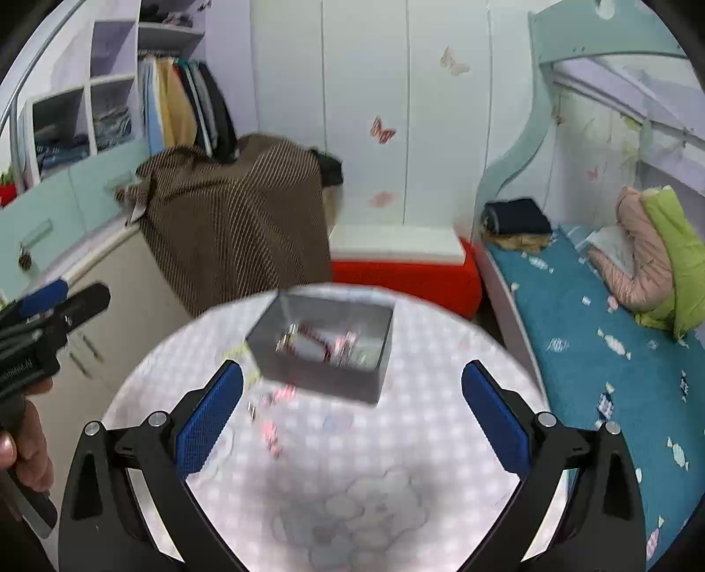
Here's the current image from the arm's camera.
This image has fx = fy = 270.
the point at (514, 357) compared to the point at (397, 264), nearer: point at (514, 357)
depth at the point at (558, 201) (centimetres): 111.3
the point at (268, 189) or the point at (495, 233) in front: point at (268, 189)
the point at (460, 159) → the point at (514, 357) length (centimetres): 92.9
